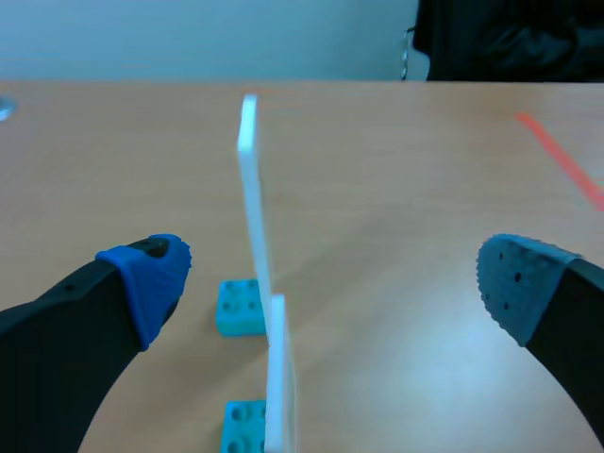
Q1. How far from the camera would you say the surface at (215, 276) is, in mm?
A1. 291 millimetres

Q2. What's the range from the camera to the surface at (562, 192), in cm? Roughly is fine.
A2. 36 centimetres

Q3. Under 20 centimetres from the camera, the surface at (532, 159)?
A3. no

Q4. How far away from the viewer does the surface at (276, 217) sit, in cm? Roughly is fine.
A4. 34 centimetres

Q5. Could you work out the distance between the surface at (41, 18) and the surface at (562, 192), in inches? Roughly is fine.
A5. 40 inches

